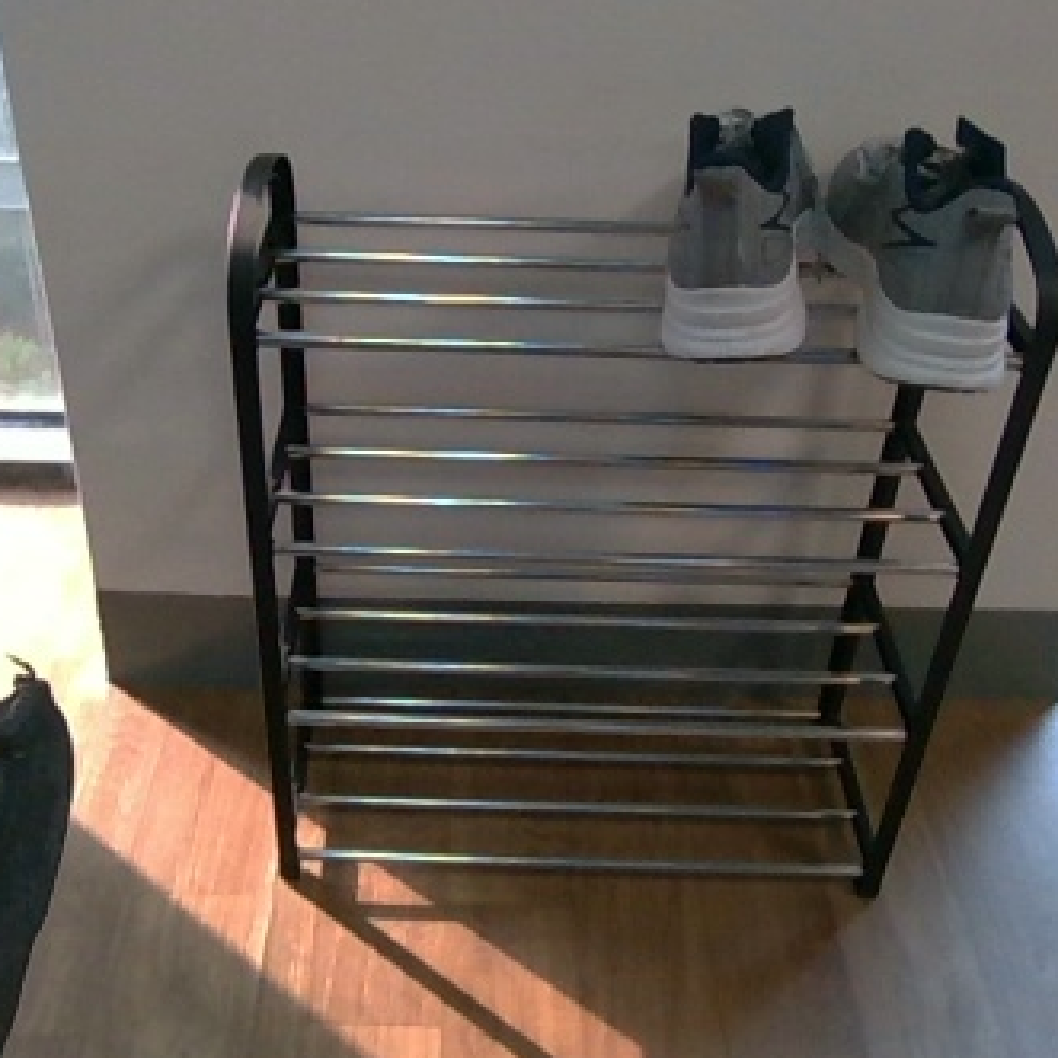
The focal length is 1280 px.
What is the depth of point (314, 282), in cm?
91.8
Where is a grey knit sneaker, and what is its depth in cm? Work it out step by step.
Position in the image: (730, 295)
Opposite edges: (731, 355), (747, 113)
Apparent size = sqrt((747 - 731)**2 + (355 - 113)**2) = 243 px
True size ~ 13.9 cm
Distance = focal length * true size / apparent size = 1280 * 13.9 / 243 = 73.2 cm
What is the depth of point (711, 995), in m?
0.89
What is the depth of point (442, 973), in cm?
90.4
